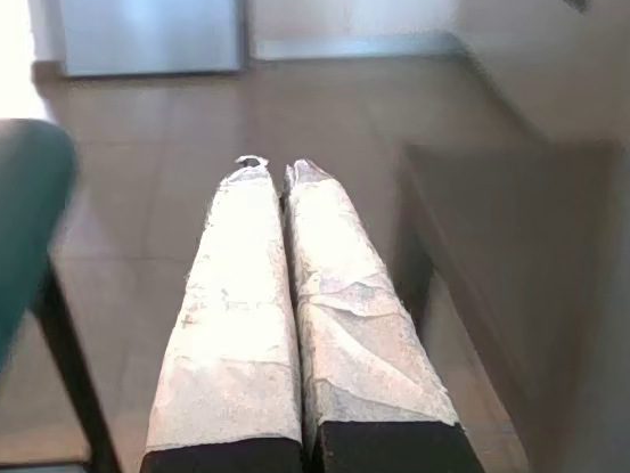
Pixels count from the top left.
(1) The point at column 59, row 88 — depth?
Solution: The estimated depth of the point at column 59, row 88 from the camera is 241 cm.
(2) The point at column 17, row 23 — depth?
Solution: The estimated depth of the point at column 17, row 23 from the camera is 298 cm.
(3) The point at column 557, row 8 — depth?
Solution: The estimated depth of the point at column 557, row 8 from the camera is 180 cm.
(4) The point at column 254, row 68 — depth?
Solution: The estimated depth of the point at column 254, row 68 from the camera is 257 cm.
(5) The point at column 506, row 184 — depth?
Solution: The estimated depth of the point at column 506, row 184 from the camera is 66 cm.
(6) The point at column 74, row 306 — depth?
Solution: The estimated depth of the point at column 74, row 306 from the camera is 143 cm.
